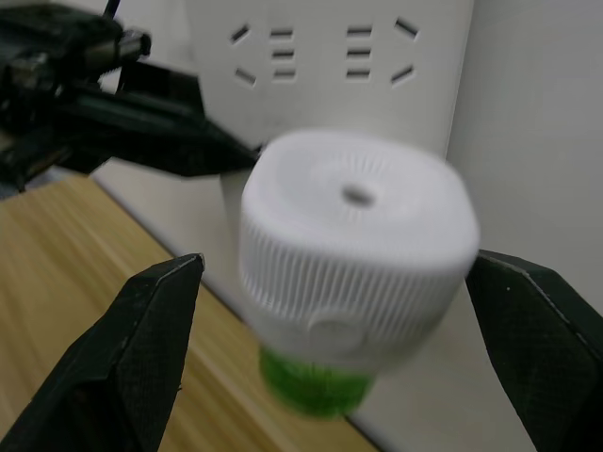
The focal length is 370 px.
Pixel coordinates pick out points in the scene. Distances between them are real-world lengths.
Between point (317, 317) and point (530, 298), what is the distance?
0.142 ft

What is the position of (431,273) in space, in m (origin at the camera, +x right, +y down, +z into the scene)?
(0.028, 0.010, 0.077)

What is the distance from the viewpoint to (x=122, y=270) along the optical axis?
16.54 inches

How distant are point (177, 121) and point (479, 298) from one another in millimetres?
110

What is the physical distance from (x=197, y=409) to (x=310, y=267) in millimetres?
299

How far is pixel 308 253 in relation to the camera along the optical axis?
75 millimetres

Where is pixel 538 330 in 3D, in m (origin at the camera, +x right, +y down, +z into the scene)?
(0.045, 0.020, 0.069)

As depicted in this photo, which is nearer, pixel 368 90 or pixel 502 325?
pixel 502 325

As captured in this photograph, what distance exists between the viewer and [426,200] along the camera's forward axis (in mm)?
94

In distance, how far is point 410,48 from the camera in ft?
0.36

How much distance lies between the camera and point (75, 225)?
0.48 metres

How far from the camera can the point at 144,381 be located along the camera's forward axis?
0.07m

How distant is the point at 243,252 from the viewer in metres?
0.09

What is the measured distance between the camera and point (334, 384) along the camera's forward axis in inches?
4.50

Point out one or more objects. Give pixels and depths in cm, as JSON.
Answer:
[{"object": "green liquid bottle", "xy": [311, 383], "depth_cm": 11.5}]

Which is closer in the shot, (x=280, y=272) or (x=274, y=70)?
(x=280, y=272)

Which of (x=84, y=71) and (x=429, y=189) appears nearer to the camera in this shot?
(x=429, y=189)

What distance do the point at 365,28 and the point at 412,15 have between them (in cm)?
1.4
